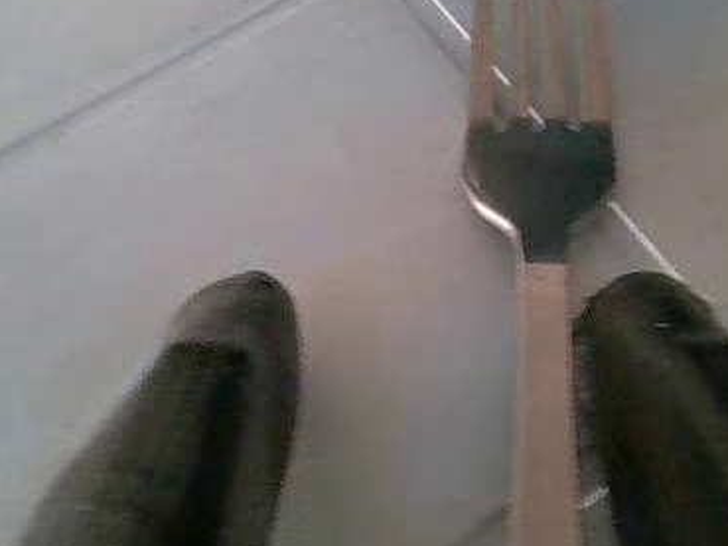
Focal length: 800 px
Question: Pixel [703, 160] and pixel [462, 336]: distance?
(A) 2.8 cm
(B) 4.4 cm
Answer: B

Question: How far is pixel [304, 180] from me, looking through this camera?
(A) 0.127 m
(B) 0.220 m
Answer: A

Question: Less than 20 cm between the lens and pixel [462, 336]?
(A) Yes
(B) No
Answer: A

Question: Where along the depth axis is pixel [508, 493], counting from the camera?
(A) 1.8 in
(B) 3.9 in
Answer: B

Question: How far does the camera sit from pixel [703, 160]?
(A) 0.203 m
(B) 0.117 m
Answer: B

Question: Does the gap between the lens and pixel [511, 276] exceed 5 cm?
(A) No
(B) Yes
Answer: B

